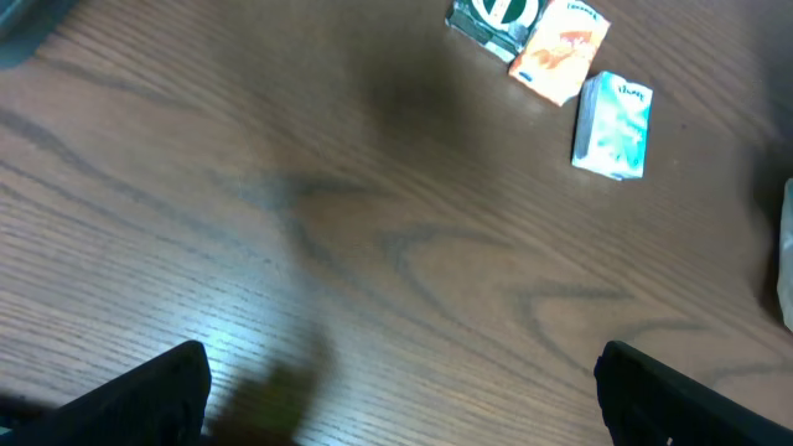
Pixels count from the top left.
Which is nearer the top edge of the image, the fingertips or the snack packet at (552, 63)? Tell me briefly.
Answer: The snack packet at (552, 63) is closer to the top edge than the fingertips.
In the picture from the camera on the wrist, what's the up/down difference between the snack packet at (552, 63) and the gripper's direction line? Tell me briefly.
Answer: 5 cm up in the tool frame.
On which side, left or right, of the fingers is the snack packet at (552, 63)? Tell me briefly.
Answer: Hmm, right.
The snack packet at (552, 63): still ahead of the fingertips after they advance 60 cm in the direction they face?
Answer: No.
